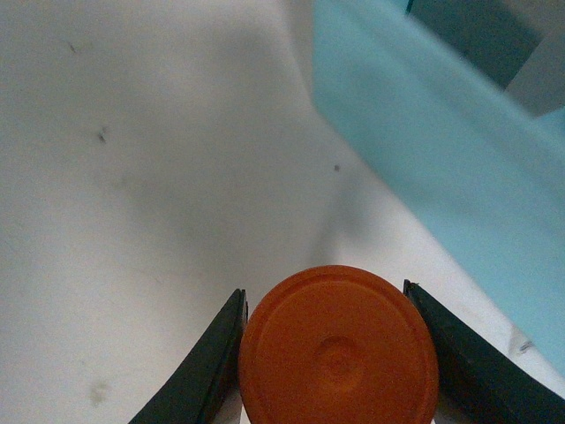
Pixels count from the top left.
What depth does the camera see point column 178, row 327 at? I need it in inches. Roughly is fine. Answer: Around 7 in.
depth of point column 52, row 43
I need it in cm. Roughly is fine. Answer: It's 26 cm away.
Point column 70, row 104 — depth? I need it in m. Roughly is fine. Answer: Its depth is about 0.24 m.
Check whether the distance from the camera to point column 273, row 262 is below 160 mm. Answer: No.
